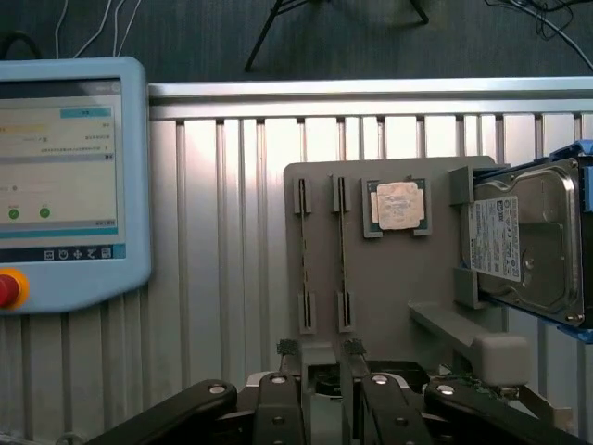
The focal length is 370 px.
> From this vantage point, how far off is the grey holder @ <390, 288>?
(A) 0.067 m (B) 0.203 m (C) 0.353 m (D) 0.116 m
(C)
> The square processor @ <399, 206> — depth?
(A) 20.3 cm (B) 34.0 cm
(B)
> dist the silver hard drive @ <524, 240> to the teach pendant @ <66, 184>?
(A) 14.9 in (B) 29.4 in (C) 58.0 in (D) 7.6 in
(A)
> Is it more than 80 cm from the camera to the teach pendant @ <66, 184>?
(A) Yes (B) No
(B)
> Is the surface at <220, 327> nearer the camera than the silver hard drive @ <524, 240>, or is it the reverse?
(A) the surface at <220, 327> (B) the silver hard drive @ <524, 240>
(B)
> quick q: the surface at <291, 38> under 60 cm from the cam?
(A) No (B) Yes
(A)
